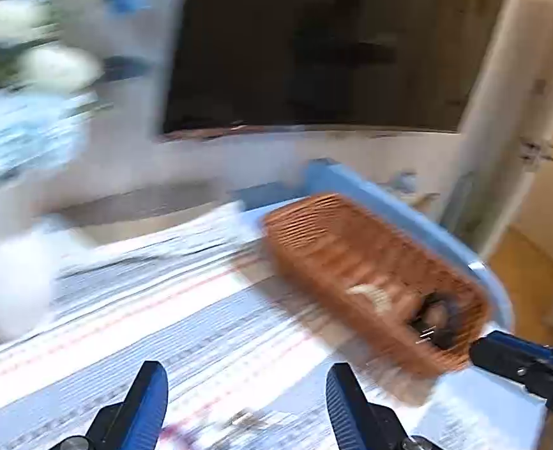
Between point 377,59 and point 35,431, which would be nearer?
point 35,431

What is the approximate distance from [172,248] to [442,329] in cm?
33.1

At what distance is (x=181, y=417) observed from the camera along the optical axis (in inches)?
11.50

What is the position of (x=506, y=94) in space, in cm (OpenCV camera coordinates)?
(124.0, -73.6, 178.7)

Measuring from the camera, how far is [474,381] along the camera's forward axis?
426mm

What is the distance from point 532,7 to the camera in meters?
1.39

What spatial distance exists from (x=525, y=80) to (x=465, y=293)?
205.4cm

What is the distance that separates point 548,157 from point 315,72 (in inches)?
59.35

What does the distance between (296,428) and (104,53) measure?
40.1 centimetres

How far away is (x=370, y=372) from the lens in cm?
39.6

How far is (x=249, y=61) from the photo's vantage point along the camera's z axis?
37.6 centimetres

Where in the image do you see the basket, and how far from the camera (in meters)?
(356,260), 0.546 meters

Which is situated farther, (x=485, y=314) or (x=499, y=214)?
(x=499, y=214)

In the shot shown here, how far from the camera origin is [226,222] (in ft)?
1.74

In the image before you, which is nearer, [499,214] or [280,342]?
[280,342]

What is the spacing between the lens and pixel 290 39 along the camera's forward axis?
39.8 cm

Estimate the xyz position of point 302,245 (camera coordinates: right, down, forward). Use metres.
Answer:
(0.035, 0.028, 0.536)

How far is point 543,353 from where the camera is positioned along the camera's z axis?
7.39 inches
